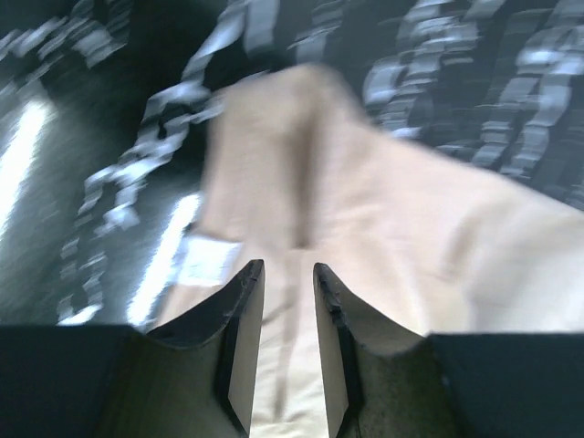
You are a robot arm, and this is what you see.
From the tan cloth at pixel 449,246, is the gripper toward the right or left edge of the image?
Left.

Imagine someone sliding the tan cloth at pixel 449,246 over to the white label. Right or left, in the image?
Left.

